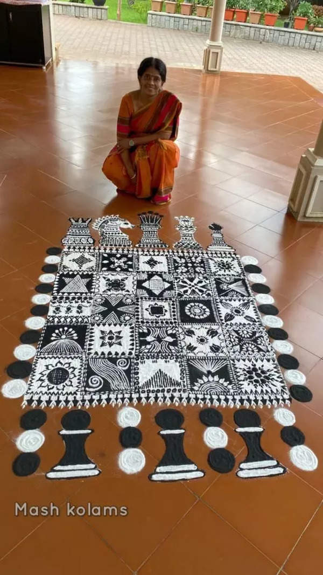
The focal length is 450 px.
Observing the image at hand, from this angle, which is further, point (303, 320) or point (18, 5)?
point (18, 5)

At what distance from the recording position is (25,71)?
776 cm

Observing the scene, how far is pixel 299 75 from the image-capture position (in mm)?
10039

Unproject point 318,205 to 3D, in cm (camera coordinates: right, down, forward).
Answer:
(133, -69, 378)

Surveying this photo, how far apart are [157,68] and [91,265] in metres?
1.58

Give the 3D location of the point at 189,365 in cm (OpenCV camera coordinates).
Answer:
(14, 40, 232)

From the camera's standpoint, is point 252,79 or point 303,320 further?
point 252,79

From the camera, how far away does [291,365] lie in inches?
93.7

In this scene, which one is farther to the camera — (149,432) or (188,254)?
(188,254)

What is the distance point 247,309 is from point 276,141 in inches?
144

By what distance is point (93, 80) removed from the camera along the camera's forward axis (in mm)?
7727

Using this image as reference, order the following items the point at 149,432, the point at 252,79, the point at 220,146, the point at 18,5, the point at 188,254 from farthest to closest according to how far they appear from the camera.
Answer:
the point at 252,79
the point at 18,5
the point at 220,146
the point at 188,254
the point at 149,432

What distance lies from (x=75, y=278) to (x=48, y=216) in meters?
0.90

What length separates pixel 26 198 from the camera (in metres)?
3.81

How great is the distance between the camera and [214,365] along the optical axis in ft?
7.66

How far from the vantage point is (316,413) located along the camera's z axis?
2125mm

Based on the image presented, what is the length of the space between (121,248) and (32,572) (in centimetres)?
217

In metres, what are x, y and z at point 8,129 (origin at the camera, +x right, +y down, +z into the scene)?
(-1.79, -1.85, 5.25)

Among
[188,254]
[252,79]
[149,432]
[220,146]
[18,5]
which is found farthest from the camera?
[252,79]

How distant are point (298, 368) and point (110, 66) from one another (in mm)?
8448

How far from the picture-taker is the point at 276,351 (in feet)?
8.07

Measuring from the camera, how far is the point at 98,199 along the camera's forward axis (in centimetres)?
391

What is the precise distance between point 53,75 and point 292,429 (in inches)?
293
